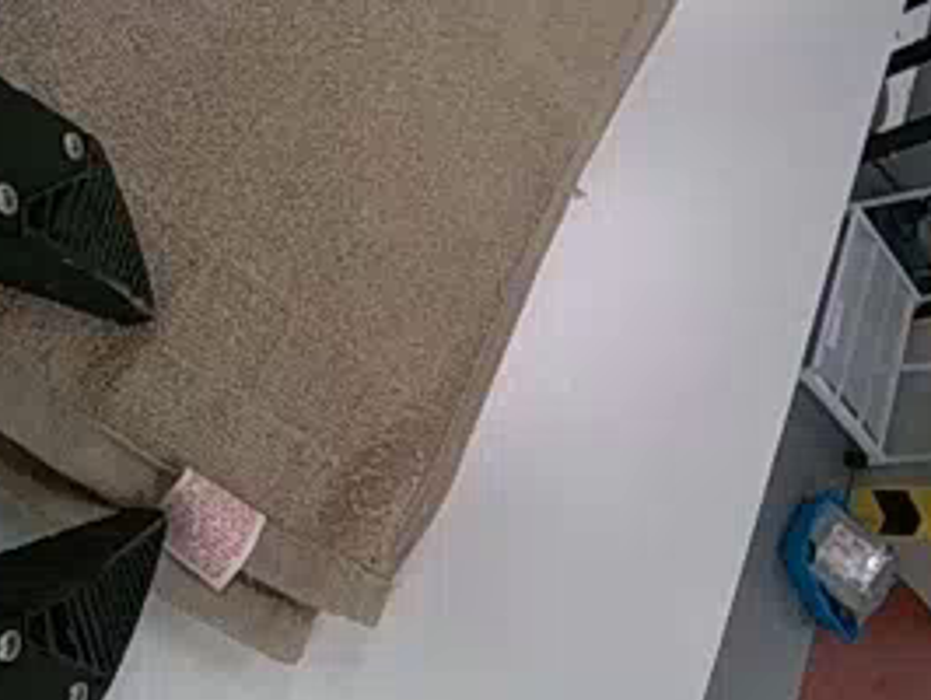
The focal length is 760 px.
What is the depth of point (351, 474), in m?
0.222
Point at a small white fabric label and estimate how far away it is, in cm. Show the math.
Pixel: (215, 526)
Edges: (163, 501), (247, 557)
Size in pixels = √((247 − 163)² + (557 − 501)²) = 101 px
Physical size ≈ 2.6 cm
Distance from the camera = focal length × physical size ÷ size in pixels = 760 × 2.6 ÷ 101 = 19.6 cm
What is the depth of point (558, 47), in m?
0.288
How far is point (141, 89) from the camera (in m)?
0.203
